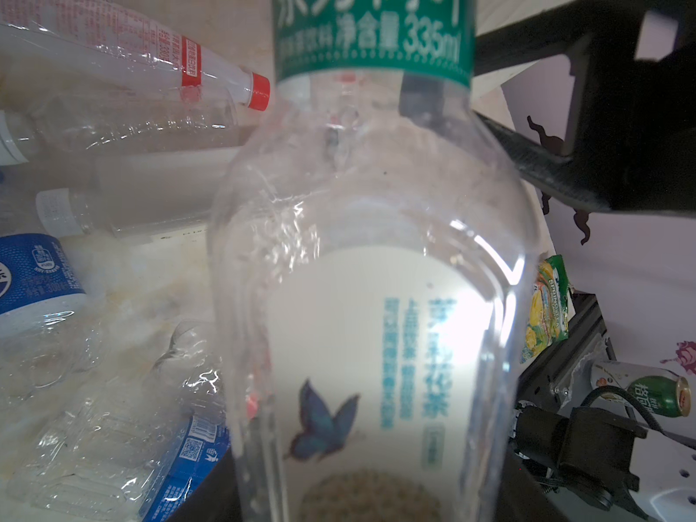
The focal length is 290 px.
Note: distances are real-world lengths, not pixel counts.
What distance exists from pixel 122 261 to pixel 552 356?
597 millimetres

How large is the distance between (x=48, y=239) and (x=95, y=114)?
11.1 centimetres

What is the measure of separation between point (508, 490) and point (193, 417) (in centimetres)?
22.6

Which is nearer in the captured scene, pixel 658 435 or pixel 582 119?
pixel 582 119

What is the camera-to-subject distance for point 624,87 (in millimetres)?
88

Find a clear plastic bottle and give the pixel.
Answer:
(370, 279)

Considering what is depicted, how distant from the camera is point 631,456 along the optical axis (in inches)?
11.22

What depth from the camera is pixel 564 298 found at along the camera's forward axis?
0.477m

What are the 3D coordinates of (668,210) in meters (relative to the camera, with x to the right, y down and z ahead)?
(0.088, -0.013, 0.074)

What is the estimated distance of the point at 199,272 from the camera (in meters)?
0.272

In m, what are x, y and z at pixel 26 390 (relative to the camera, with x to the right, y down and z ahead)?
(-0.224, 0.084, 0.220)

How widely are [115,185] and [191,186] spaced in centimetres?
4.5

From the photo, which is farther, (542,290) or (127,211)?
(542,290)

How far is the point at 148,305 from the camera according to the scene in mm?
253

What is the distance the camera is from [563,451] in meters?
0.333

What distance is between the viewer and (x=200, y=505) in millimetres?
65

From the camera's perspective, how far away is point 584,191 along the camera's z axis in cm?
9.6

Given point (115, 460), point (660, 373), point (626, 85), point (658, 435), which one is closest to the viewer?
point (626, 85)
